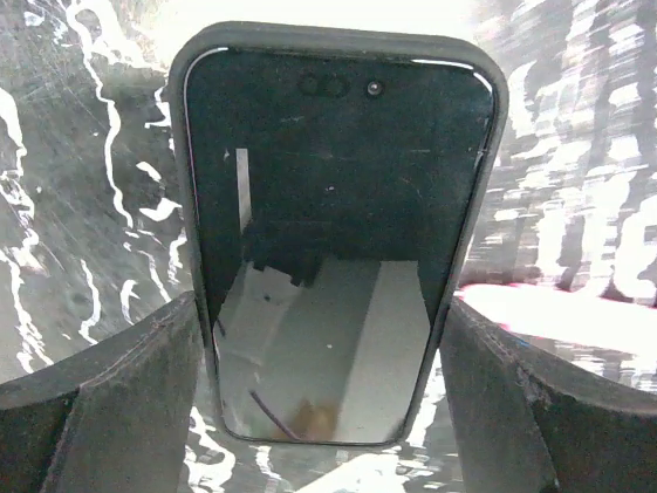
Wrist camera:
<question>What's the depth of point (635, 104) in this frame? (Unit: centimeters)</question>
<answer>Around 28.7 cm.</answer>
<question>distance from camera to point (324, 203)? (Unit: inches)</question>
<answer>The camera is 4.4 in from point (324, 203).</answer>
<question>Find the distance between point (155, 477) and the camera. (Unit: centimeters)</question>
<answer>It's roughly 10.1 cm from the lens.</answer>
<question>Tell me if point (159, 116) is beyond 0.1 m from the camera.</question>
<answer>yes</answer>
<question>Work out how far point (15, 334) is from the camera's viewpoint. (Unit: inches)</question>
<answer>It's 9.3 in away.</answer>
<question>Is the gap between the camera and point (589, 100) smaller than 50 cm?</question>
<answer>yes</answer>
